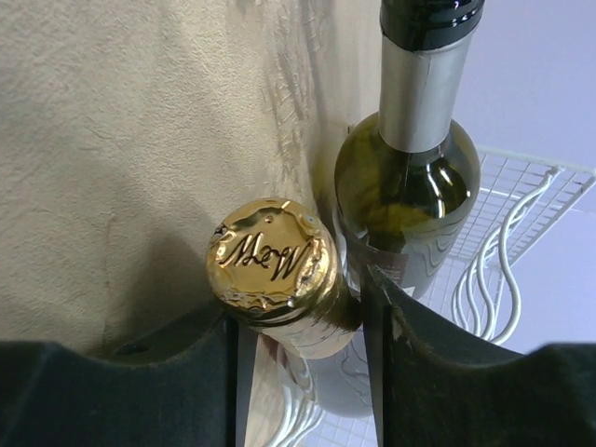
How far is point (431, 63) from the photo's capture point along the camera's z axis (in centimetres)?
11.8

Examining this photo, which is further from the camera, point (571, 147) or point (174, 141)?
point (571, 147)

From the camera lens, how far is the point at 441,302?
1.826ft

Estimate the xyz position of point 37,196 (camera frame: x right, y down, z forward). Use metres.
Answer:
(-0.045, -0.005, 0.071)

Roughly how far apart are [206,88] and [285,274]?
2.20 inches

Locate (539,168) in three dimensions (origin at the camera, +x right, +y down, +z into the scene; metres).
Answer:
(0.144, -0.033, 0.234)

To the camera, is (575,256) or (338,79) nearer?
(338,79)

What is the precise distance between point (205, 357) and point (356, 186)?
0.449ft

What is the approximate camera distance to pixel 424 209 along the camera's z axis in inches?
7.28

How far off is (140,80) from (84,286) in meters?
0.044

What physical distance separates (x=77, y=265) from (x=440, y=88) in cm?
11.5

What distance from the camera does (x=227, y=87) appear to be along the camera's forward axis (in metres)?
0.117

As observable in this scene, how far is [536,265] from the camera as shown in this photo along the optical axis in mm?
576

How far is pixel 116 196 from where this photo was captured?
88 mm

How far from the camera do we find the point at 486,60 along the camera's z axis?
46.9 centimetres

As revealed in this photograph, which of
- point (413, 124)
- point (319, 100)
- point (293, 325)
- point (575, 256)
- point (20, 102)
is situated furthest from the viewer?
point (575, 256)

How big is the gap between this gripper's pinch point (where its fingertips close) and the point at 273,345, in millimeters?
92

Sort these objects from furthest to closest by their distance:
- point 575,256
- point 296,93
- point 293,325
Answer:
point 575,256, point 296,93, point 293,325

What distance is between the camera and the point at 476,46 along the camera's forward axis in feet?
1.515

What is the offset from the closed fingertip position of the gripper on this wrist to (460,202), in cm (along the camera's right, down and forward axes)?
(7.3, -2.8, 4.2)

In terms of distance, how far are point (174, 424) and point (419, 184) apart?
14.5cm

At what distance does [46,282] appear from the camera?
3.03 inches

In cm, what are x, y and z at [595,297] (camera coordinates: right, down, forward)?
(41.6, 10.4, 54.1)

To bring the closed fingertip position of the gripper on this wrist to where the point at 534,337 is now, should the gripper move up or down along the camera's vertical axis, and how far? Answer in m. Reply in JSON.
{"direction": "down", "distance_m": 0.135}

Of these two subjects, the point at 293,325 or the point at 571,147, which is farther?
the point at 571,147

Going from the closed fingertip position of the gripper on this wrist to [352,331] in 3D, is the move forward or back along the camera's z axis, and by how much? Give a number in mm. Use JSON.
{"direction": "back", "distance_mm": 20}
